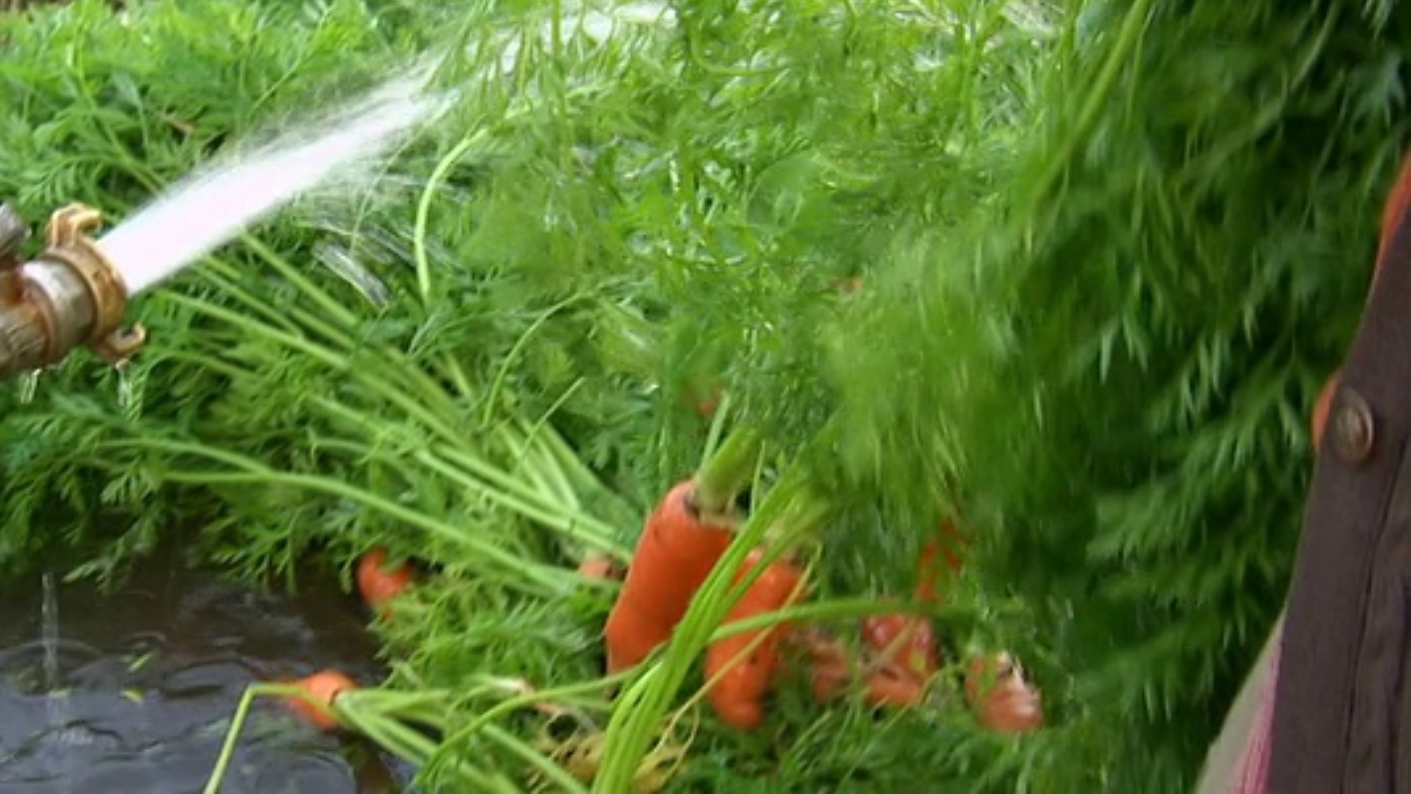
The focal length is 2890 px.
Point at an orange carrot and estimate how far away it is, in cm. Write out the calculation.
Pixel: (676, 555)
Opposite edges: (610, 671), (747, 431)
Size in pixels = sqrt((747 - 610)^2 + (671 - 431)^2) = 276 px
Real size ≈ 13.1 cm
Distance = focal length * real size / size in pixels = 2890 * 13.1 / 276 = 137.2 cm
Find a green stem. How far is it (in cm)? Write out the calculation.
Pixel: (362, 497)
Opposite edges: (104, 444), (573, 576)
Size in pixels = sqrt((573 - 104)^2 + (576 - 444)^2) = 487 px
Real size ≈ 25.4 cm
Distance = focal length * real size / size in pixels = 2890 * 25.4 / 487 = 150.7 cm
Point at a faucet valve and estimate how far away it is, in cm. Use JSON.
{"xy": [1, 299], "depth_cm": 125.8}
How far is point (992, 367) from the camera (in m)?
0.986
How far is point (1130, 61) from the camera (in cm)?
91.7
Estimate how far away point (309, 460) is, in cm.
163.8
